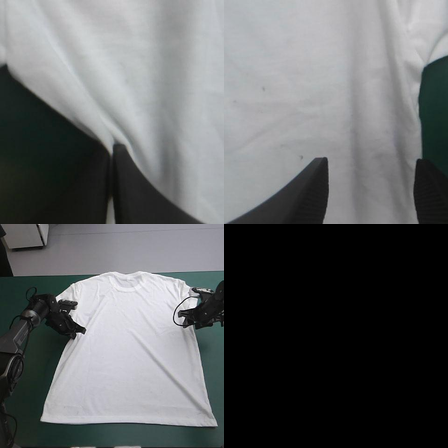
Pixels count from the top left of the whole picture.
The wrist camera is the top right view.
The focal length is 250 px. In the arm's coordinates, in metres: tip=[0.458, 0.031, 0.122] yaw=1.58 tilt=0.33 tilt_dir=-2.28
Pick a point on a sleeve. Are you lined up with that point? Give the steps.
Sleeve: pixel (435, 35)
Where the gripper would land: (384, 154)
Error right in the image ~ 0.026 m
Error up in the image ~ 0.071 m
Image right, in the arm's axes = (cos(yaw), sin(yaw)) = (cos(1.58), sin(1.58)) = (-0.009, 1.000)
Image up, in the arm's axes = (-sin(yaw), cos(yaw)) = (-1.000, -0.009)
Move = error right * image right + error up * image up = 0.026 * (-0.009, 1.000) + 0.071 * (-1.000, -0.009) = (-0.071, 0.025) m
Goal = tip + move = (0.458, 0.031) + (-0.071, 0.025) = (0.387, 0.056) m
Distance to move = sqrt((-0.071)**2 + 0.025**2) = 0.075 m
Lined up (within 0.02 m)? 0.075 >= 0.02, so no
